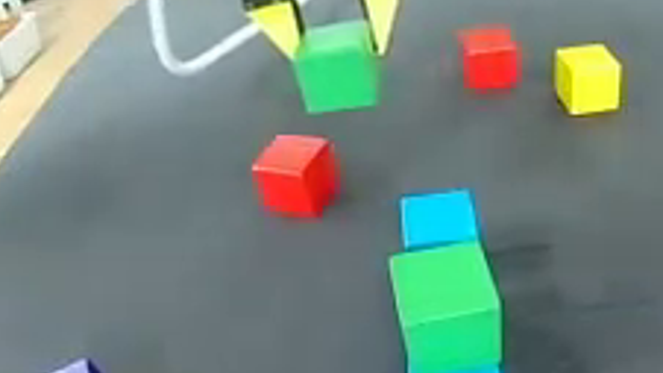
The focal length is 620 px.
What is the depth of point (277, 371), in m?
0.25
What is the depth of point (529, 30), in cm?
43.9
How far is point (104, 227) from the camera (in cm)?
32.9
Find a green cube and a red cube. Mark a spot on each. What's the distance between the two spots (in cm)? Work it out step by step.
Green cube: at (447, 298), depth: about 18.5 cm
Red cube: at (297, 174), depth: about 29.4 cm
Difference in the image plane: about 8.5 cm
Depth difference = 29.4 - 18.5 = 10.9 cm
Distance = sqrt(difference in the image plane^2 + depth difference^2) = sqrt(8.5^2 + 10.9^2) = 13.8 cm
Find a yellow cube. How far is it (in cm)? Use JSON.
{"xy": [585, 69], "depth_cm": 33.3}
